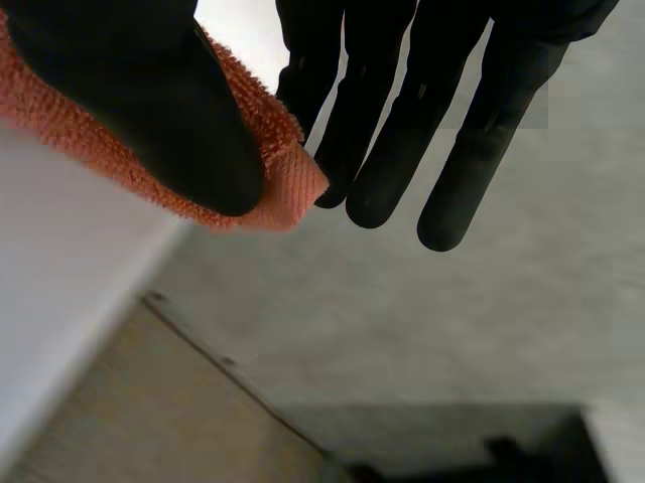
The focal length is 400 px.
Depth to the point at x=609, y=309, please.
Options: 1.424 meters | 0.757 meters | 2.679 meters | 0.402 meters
0.757 meters
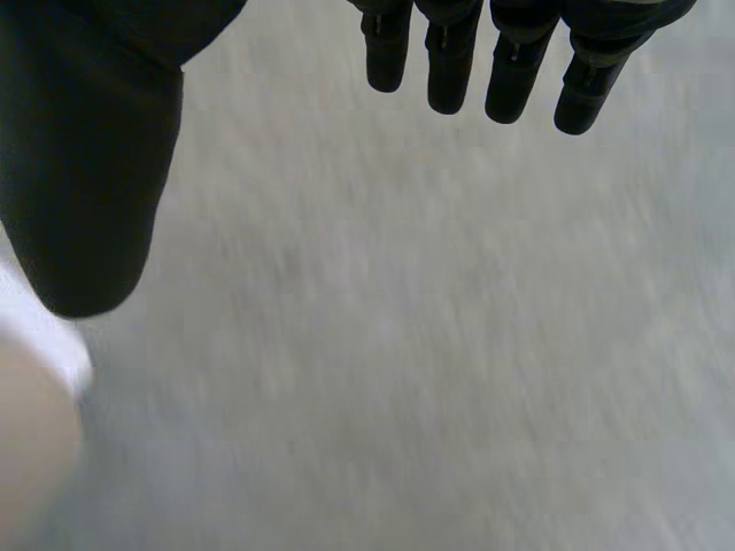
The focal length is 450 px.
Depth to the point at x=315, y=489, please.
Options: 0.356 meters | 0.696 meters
0.696 meters
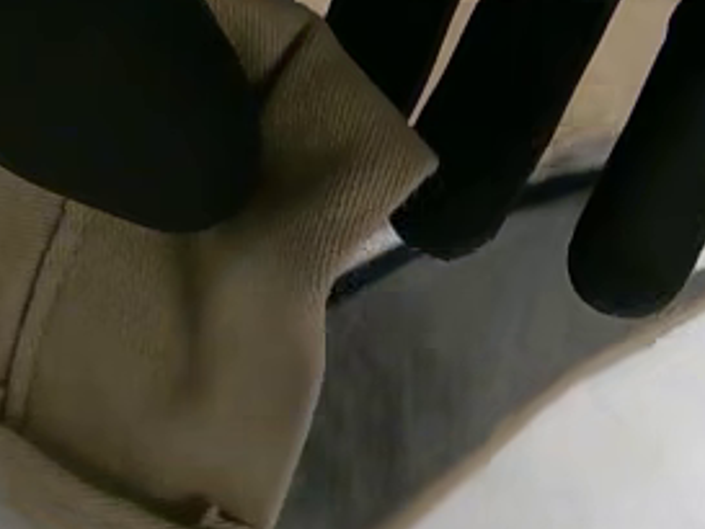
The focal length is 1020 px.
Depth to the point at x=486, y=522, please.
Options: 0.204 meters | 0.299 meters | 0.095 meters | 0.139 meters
0.204 meters
